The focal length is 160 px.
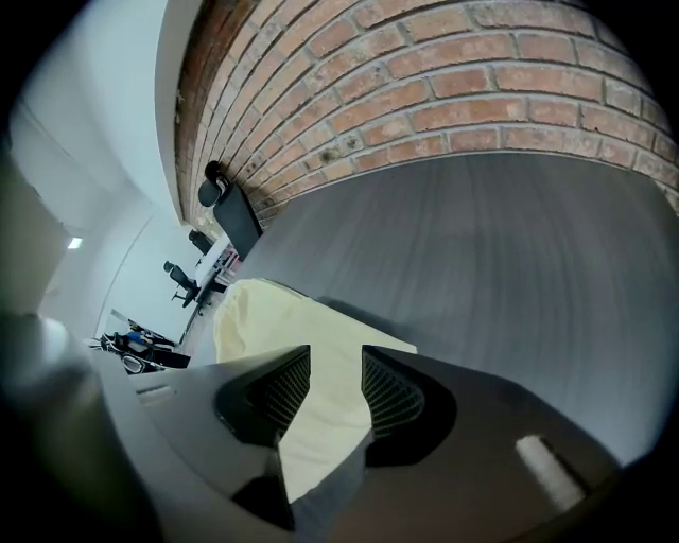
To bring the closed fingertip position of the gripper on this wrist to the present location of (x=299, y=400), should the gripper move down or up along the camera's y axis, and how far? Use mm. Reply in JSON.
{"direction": "down", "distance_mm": 28}

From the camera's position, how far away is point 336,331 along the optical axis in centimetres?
19.3

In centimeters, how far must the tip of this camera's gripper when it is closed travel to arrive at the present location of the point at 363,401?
9.0

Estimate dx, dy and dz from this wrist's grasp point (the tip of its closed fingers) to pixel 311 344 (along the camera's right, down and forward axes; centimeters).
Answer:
(-2.8, 5.0, 9.4)

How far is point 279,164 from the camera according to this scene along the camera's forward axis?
1.678 feet

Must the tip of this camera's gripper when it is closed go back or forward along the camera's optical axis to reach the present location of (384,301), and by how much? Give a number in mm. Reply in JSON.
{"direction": "forward", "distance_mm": 80}

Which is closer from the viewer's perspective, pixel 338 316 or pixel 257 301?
pixel 338 316

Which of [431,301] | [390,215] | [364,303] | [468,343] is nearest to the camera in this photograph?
[468,343]

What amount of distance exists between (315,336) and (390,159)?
0.425 m

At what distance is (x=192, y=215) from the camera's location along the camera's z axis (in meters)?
1.893

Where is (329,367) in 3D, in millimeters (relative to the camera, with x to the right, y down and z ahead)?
(-10, 118, 170)

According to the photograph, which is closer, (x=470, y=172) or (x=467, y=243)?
(x=467, y=243)

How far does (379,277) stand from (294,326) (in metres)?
0.147

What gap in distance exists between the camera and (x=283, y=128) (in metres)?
0.375

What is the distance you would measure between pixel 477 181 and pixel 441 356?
0.900 ft

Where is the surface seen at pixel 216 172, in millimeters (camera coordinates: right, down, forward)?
(-633, -499, 649)

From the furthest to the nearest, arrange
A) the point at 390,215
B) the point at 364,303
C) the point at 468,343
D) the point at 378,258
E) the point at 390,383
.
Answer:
the point at 390,215
the point at 378,258
the point at 364,303
the point at 468,343
the point at 390,383

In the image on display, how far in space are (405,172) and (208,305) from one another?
383.0 centimetres

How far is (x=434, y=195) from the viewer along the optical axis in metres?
0.234

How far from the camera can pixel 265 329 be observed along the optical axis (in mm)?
265

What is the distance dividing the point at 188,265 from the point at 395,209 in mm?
4299

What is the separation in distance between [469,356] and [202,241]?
4.190 meters

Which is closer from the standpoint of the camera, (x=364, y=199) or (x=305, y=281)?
(x=305, y=281)

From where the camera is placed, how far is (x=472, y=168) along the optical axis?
0.707 ft

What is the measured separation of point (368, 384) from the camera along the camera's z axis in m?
0.087

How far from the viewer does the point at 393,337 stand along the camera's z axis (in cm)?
15.4

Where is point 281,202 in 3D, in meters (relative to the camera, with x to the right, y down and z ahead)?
(-0.268, -0.314, 0.715)
